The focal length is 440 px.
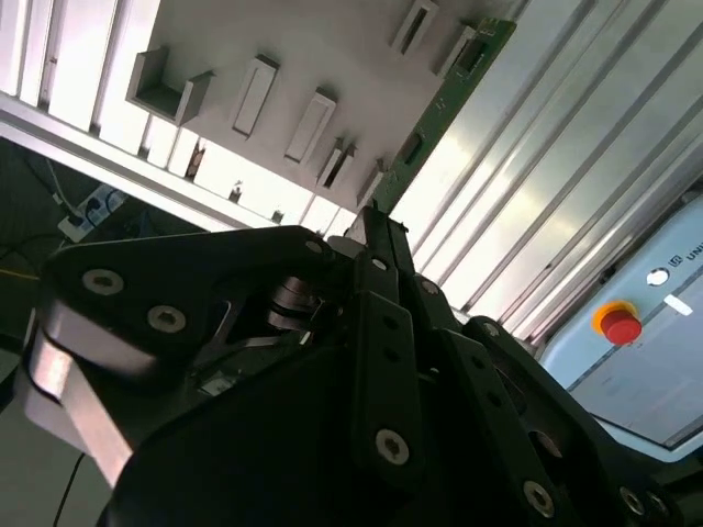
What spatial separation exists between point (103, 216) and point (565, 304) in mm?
1273

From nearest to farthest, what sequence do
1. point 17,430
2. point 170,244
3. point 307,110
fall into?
point 170,244
point 307,110
point 17,430

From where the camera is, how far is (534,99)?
0.323m

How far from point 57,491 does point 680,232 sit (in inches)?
68.39

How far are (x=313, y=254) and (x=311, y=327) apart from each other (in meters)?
0.020

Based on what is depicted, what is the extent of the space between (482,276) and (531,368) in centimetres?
30.1

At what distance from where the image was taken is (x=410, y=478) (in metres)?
0.062

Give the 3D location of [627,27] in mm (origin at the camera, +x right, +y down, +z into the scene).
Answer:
(192, -160, 297)

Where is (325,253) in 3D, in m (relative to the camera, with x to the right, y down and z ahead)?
(-0.007, -0.002, 0.120)

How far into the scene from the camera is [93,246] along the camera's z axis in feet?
0.262

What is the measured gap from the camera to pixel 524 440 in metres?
0.079

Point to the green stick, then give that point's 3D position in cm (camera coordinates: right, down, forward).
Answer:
(445, 104), at (4.1, -6.6, 18.5)

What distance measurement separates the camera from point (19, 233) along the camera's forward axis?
132.2 cm

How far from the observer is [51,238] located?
1326 millimetres

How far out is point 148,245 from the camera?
0.087 meters

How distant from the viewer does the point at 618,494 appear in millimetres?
81

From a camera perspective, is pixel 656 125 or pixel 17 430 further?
pixel 17 430

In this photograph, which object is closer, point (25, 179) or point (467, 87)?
point (467, 87)
